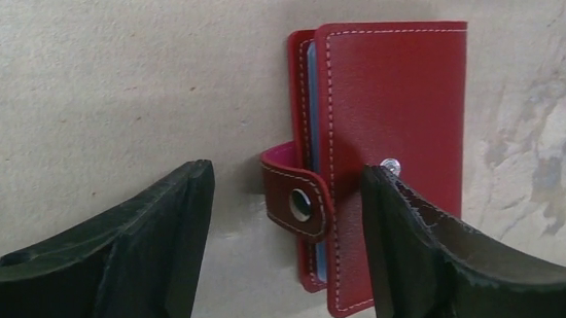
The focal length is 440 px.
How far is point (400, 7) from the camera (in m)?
0.185
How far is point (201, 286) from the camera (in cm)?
16.1
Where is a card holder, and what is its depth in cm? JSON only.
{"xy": [388, 68], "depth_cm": 15.4}
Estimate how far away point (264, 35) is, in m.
0.160
